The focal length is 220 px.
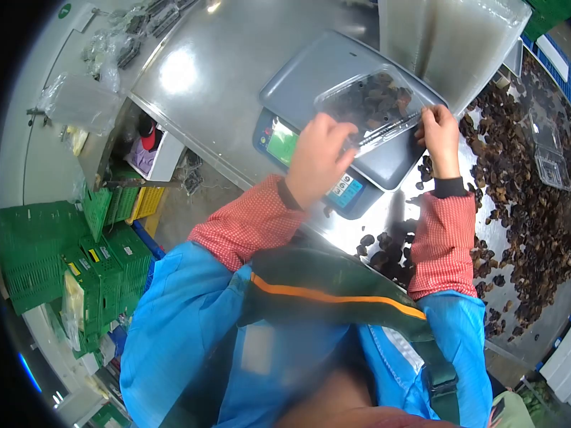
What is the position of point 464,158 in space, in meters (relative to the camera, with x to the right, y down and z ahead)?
(0.459, -0.150, 0.418)

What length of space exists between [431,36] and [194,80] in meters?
0.663

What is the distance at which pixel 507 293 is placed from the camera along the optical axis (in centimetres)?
37.9

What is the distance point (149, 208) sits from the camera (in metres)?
1.405

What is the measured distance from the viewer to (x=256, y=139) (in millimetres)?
499

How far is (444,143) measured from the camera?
25.0 centimetres

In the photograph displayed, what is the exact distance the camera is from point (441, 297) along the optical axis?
0.804 ft

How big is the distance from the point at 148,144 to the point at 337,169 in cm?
115.5

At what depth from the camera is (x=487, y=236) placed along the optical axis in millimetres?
404

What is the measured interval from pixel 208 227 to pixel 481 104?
72.0 cm

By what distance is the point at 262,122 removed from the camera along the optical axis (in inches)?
18.28

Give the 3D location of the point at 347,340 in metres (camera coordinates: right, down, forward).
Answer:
(0.054, 0.122, 0.179)

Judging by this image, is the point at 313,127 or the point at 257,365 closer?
the point at 257,365

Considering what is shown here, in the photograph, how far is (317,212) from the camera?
53.2 cm

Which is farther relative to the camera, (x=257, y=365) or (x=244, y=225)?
(x=244, y=225)

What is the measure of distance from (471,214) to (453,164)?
82 millimetres

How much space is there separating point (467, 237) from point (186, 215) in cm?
155.4

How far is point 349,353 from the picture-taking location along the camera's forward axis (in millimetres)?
166

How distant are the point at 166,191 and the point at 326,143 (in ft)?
5.012

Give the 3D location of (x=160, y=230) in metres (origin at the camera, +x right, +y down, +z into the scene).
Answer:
(-0.988, 0.128, 1.512)
